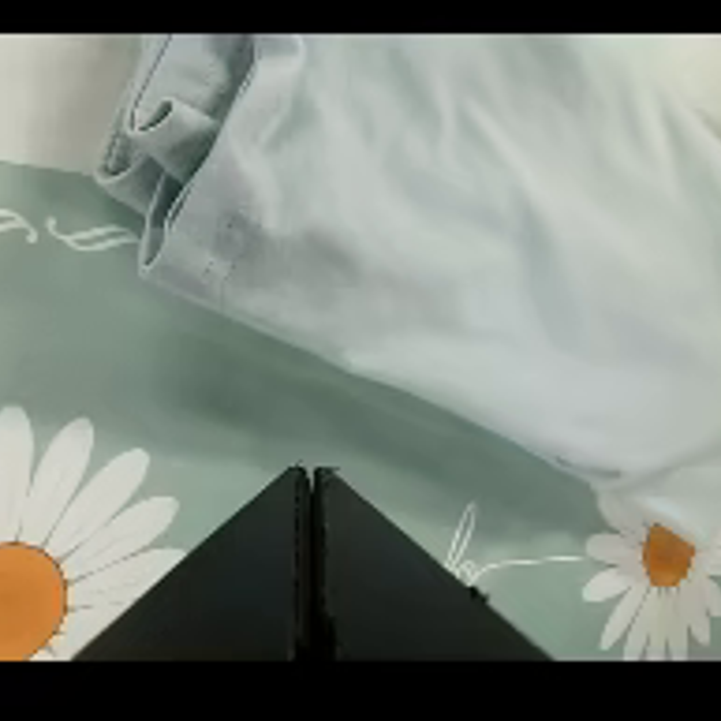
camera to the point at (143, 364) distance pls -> Approximately 28.4 cm.
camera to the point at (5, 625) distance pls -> Approximately 26.3 cm.
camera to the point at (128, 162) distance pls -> Approximately 27.8 cm.
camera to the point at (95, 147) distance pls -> Approximately 27.2 cm.
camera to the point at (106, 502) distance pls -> Approximately 27.9 cm.
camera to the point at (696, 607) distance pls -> Approximately 45.4 cm.
